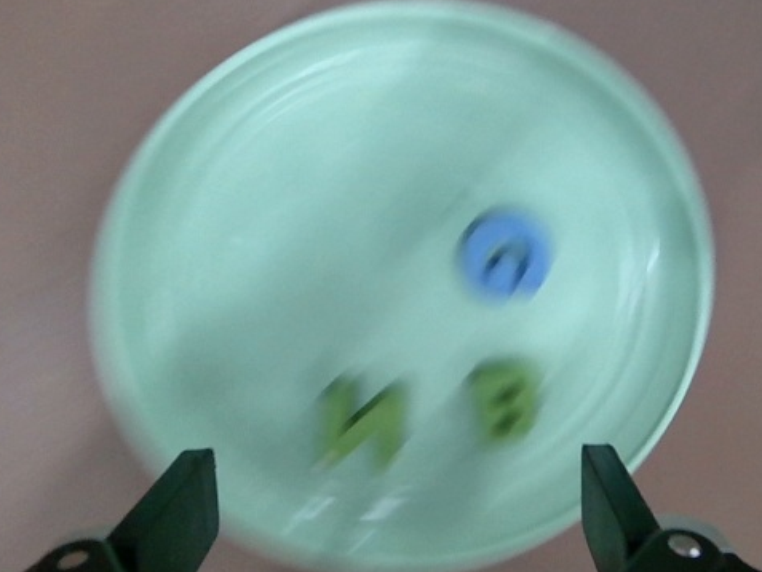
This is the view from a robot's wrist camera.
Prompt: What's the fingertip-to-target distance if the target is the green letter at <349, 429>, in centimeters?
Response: About 7.2 cm.

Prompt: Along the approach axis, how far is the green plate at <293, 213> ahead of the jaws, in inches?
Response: About 2.2 in.

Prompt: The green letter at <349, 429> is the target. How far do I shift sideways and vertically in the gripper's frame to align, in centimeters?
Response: Left by 2.2 cm, then down by 2.1 cm.

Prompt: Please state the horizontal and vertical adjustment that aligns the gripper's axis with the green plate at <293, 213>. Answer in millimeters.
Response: Left by 39 mm, then up by 60 mm.

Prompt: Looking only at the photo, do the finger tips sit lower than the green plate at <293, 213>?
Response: Yes.

